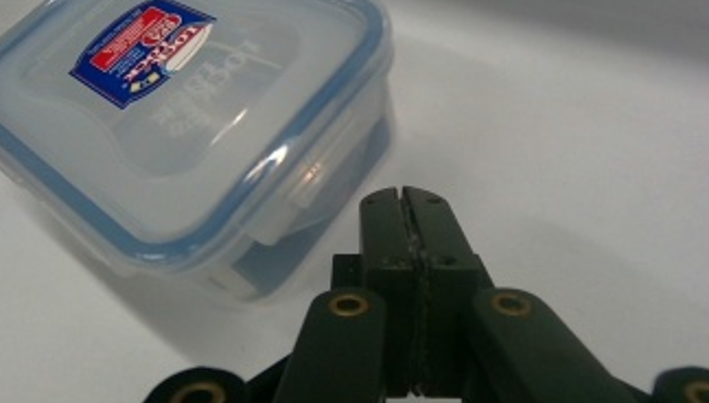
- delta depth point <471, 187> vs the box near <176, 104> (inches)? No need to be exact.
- 1 inch.
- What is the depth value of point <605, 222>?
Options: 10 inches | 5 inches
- 5 inches
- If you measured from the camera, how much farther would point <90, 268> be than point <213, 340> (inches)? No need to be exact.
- 1 inch.
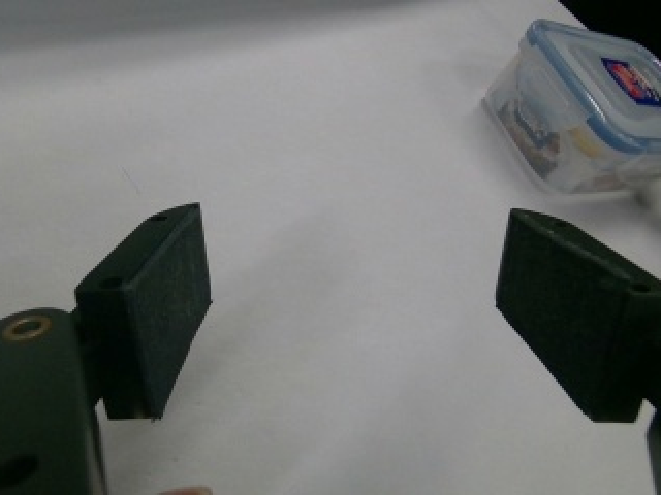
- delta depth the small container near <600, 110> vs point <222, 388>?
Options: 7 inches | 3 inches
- 3 inches
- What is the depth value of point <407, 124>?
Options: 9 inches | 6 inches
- 9 inches
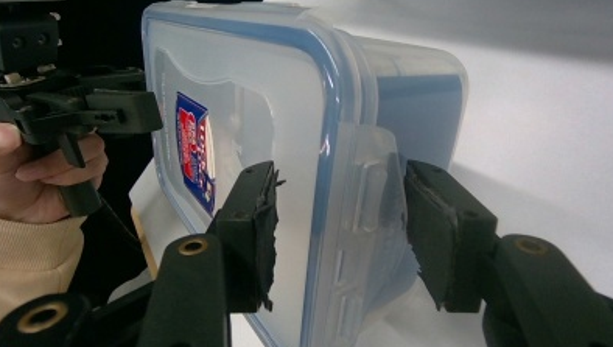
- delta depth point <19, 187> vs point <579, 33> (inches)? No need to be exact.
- 4 inches.
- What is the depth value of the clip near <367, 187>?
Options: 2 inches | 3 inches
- 3 inches
